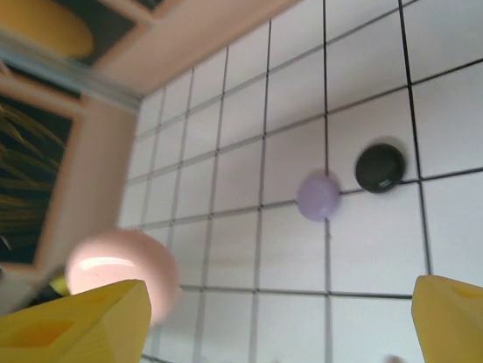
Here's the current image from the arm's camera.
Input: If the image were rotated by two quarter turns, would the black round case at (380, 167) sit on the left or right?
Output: left
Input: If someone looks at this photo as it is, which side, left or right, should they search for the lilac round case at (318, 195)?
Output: right
